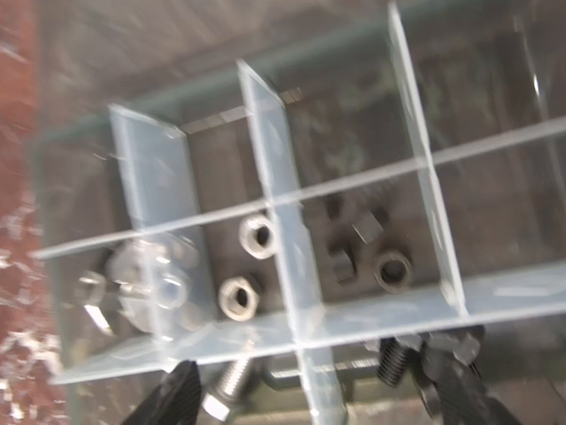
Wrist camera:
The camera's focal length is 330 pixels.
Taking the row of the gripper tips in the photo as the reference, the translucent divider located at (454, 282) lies above it.
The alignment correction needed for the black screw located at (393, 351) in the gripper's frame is 4 cm to the right and 7 cm down.
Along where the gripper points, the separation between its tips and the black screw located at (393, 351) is 6 cm.
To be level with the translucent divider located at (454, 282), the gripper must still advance 4 cm.
